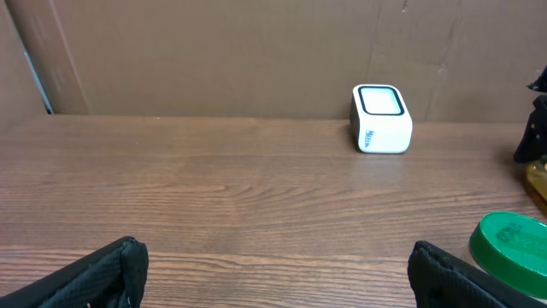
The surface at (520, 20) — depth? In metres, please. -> Close to 0.515 m.
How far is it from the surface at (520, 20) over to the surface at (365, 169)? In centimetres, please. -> Around 42.2 cm, point to point.
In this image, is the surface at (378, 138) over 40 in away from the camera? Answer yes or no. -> No.
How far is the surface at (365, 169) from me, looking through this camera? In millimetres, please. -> Estimated at 448 mm.
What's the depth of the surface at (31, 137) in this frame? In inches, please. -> 21.2 in, roughly.
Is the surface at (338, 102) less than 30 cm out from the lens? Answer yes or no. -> No.
